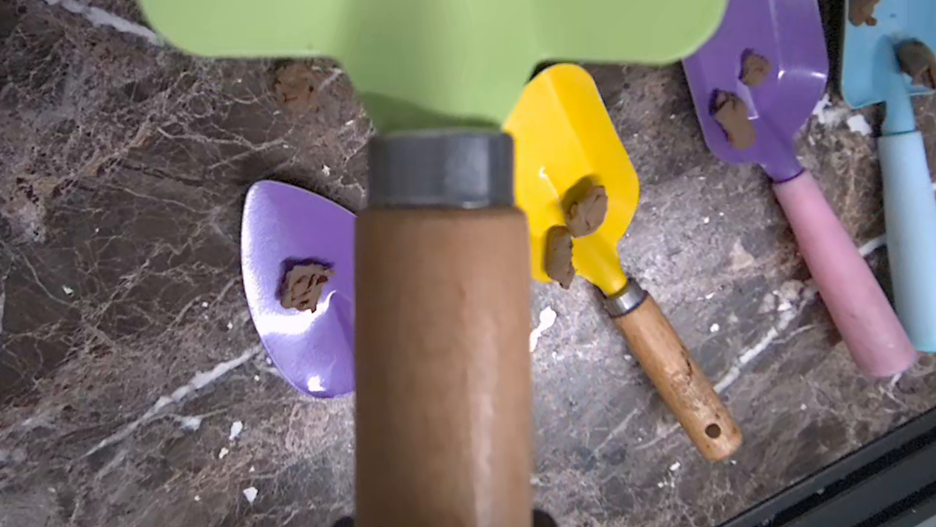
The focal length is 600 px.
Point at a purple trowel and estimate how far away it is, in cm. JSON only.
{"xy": [300, 230], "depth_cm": 25.7}
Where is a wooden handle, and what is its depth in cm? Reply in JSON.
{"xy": [441, 263], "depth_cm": 6.8}
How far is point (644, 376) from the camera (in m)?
0.30
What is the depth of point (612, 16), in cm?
7.5
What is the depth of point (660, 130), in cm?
28.7
